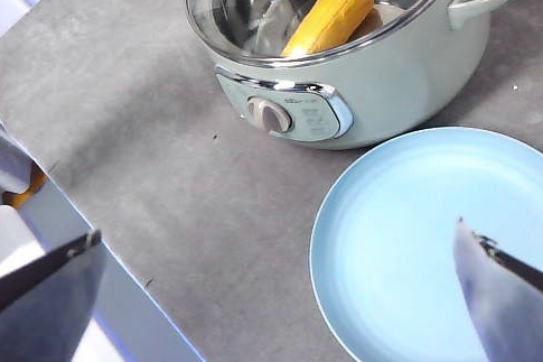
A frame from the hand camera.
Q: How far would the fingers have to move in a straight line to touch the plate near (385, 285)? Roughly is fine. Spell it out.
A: Twenty-seven centimetres.
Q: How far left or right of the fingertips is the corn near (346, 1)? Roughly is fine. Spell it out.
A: Right six centimetres.
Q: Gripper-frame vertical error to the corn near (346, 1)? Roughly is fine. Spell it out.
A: Up three centimetres.
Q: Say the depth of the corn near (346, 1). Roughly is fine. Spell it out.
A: Forty-five centimetres.
